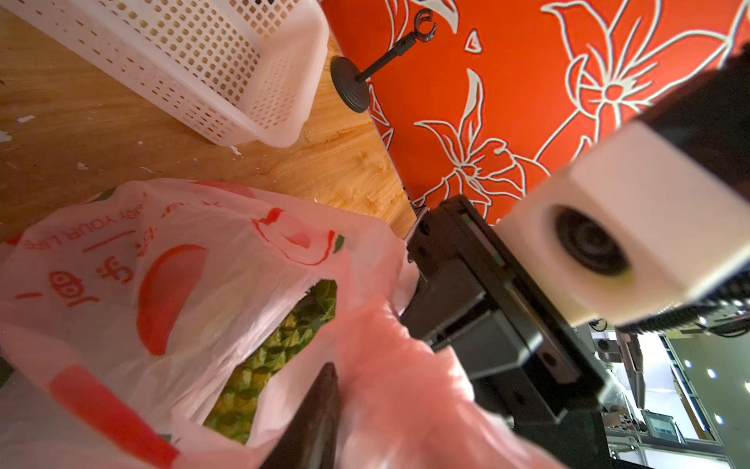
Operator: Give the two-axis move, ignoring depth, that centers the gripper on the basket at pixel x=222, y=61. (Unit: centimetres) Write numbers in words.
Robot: Left by twenty-one centimetres, up by eleven centimetres
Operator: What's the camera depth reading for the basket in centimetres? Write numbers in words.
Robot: Thirty-five centimetres
